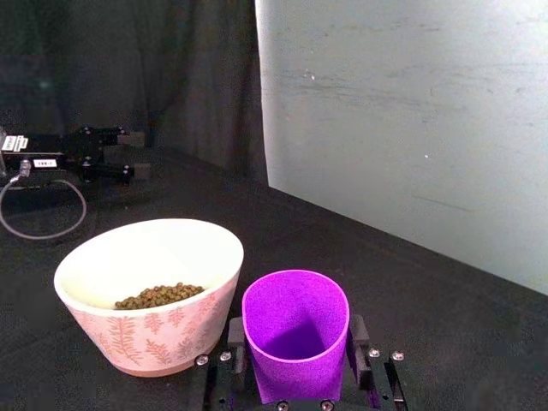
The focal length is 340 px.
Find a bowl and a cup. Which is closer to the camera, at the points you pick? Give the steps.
Bowl: at (157, 342), depth ≈ 21.3 cm
Cup: at (295, 312), depth ≈ 17.3 cm
Compare the depths: 17.3 < 21.3
Answer: cup
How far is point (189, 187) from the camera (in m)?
0.616
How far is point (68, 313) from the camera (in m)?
0.305
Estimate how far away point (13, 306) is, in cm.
31.5
